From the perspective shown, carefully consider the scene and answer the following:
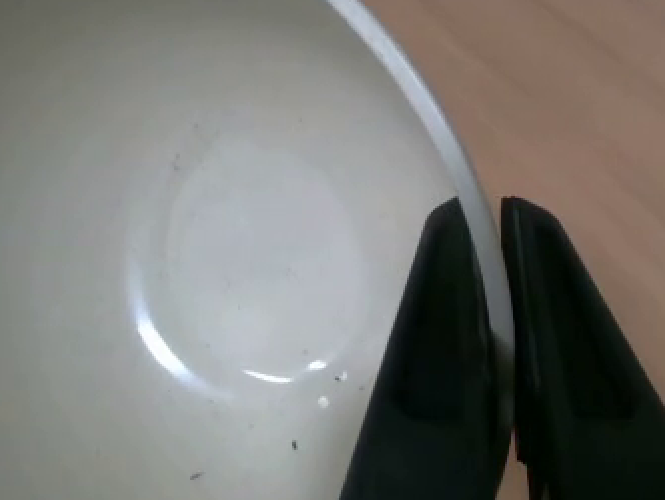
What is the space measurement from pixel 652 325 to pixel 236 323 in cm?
28.1

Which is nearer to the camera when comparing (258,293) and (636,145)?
(258,293)

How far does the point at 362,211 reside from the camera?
157 millimetres

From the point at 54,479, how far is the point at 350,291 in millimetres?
82

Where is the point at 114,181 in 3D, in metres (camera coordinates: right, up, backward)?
(-0.054, 0.018, -0.176)

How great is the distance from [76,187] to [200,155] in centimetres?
3.1

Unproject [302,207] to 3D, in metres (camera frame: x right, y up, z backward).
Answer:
(-0.007, 0.011, -0.166)

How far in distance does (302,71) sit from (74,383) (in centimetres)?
9.8

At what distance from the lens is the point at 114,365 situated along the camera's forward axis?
182 mm

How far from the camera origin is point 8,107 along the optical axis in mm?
161

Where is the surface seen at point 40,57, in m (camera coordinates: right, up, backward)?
(-0.063, 0.043, -0.155)

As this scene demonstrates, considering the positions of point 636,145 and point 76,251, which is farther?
point 636,145

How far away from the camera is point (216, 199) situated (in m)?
0.175

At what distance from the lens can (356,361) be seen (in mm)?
167

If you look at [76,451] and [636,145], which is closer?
[76,451]

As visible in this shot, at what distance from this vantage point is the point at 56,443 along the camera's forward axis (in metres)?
0.172

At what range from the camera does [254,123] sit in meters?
0.162

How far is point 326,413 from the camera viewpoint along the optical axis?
170 millimetres

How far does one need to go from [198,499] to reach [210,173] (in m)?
0.081

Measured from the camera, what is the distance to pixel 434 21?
0.580 m

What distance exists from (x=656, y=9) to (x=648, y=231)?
0.971ft
